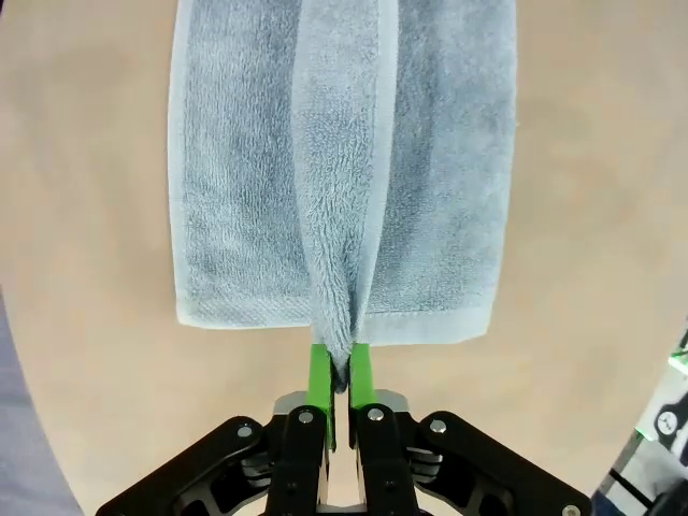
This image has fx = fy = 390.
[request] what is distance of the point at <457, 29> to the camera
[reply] That's 0.169 m.
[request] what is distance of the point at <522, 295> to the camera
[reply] That's 0.234 m.
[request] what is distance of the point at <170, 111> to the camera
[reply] That's 0.157 m.
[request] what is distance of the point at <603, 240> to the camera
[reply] That's 0.235 m.
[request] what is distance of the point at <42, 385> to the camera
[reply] That's 0.187 m.
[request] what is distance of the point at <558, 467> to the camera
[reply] That's 0.330 m.
